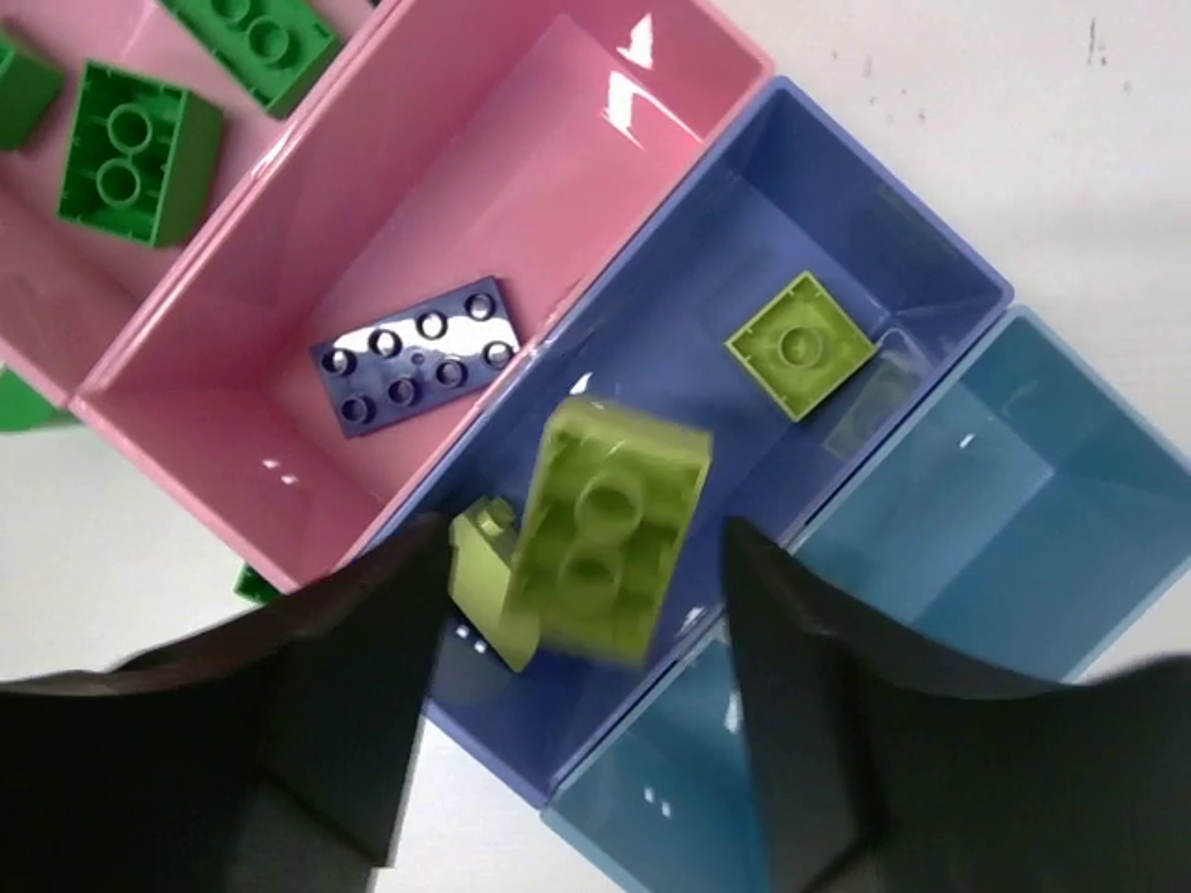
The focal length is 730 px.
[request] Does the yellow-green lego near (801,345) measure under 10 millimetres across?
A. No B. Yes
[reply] A
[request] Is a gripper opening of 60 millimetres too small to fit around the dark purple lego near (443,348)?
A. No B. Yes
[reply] A
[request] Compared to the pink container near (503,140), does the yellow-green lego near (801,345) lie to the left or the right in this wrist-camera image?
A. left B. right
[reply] B
